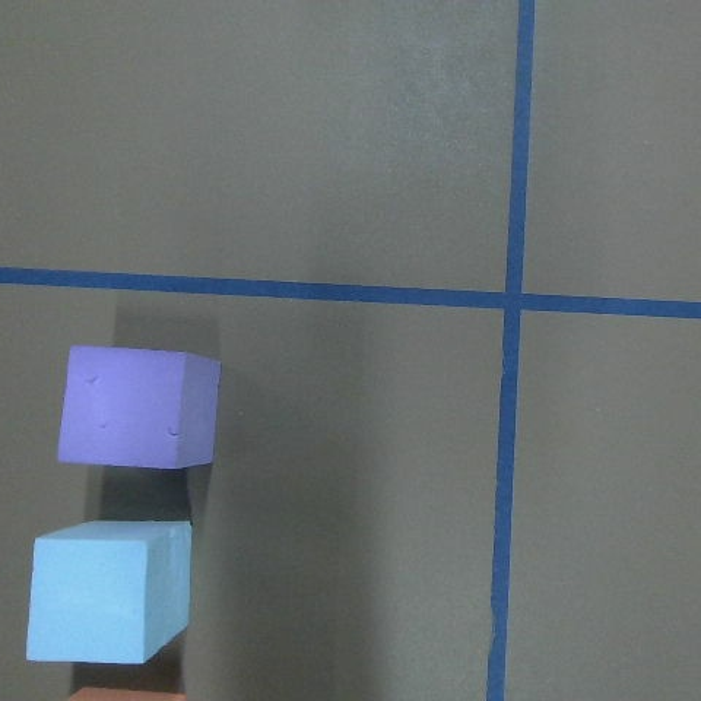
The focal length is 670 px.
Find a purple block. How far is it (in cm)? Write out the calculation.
Pixel: (139, 408)
Edges: (64, 402), (214, 413)
Size in the image = sqrt((214 - 64)^2 + (413 - 402)^2) = 150 px
True size: about 7.9 cm
Depth = focal length * true size / size in the image = 670 * 7.9 / 150 = 35.3 cm
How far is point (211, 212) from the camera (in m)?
0.420
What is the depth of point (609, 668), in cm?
38.9
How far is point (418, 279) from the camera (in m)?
0.414
